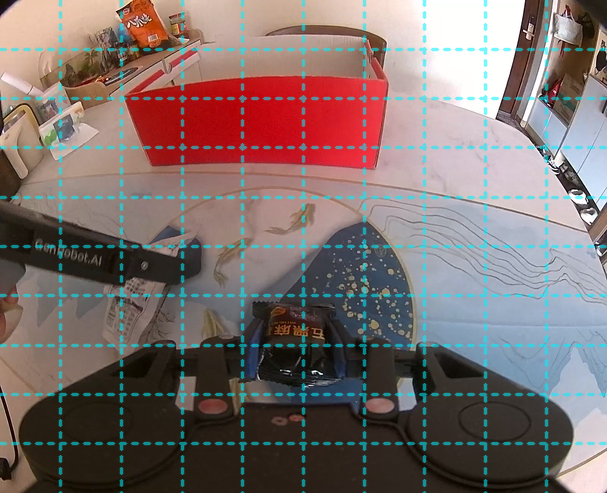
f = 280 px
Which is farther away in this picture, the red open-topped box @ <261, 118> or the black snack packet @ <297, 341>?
The red open-topped box
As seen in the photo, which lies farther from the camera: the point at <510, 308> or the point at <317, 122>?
The point at <317, 122>
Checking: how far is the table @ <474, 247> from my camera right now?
23.3 cm
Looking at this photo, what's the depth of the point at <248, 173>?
29.9 cm
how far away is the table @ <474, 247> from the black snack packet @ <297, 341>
20.6 cm
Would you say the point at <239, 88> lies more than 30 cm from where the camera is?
No
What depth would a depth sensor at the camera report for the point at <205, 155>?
30.3 cm
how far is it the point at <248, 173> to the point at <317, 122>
9.5 cm
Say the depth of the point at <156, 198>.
28.5 cm
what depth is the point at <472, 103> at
90.3 cm
